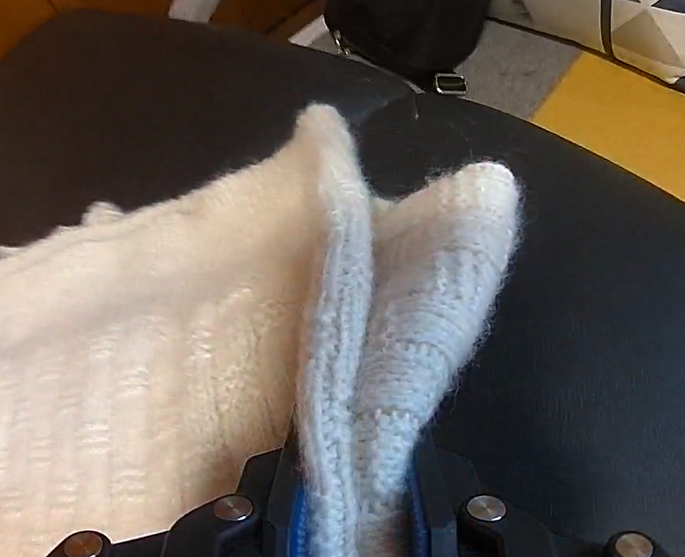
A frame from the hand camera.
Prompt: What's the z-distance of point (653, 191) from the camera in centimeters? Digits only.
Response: 18.6

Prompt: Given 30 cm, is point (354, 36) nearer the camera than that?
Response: No.

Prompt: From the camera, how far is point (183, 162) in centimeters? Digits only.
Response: 28.3

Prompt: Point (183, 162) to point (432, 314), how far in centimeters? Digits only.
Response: 23.2

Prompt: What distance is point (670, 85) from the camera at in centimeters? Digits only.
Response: 44.8

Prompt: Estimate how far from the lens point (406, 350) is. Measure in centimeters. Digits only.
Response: 9.4

